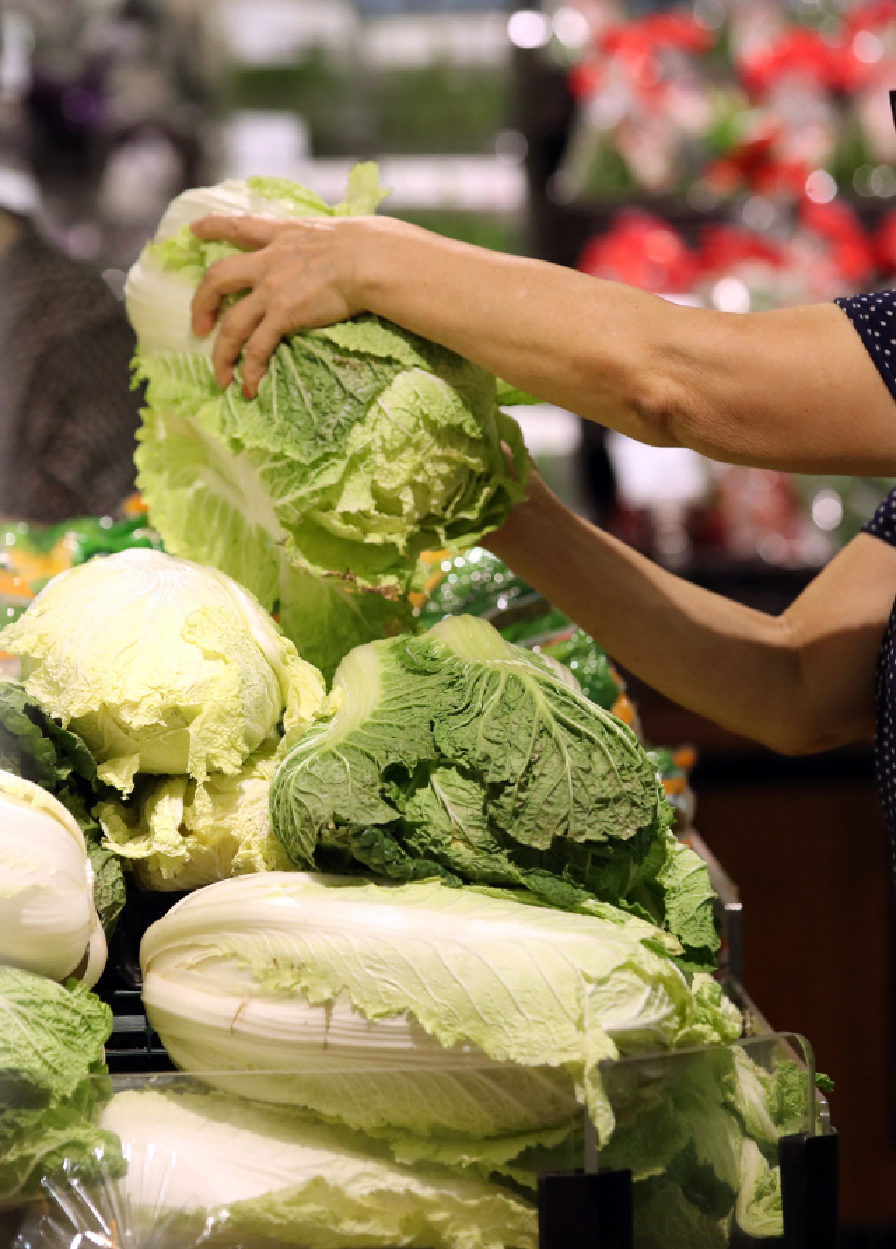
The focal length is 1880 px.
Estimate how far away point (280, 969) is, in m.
1.010
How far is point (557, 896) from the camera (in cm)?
101.9
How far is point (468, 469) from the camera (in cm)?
121.8
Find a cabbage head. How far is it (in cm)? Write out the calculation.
Location: (312, 443)
Edges: (161, 224), (409, 623)
Size in the image = √((409 − 161)² + (623 − 224)²) = 470 px
Real size ≈ 30.5 cm
Distance from the camera = focal length × real size / size in the image = 1880 × 30.5 / 470 = 122.0 cm
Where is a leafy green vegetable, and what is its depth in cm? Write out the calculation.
Location: (417, 1003)
Edges: (144, 978), (737, 1032)
Size in the image = √((737 − 144)² + (1032 − 978)²) = 595 px
Real size ≈ 31.2 cm
Distance from the camera = focal length × real size / size in the image = 1880 × 31.2 / 595 = 98.6 cm
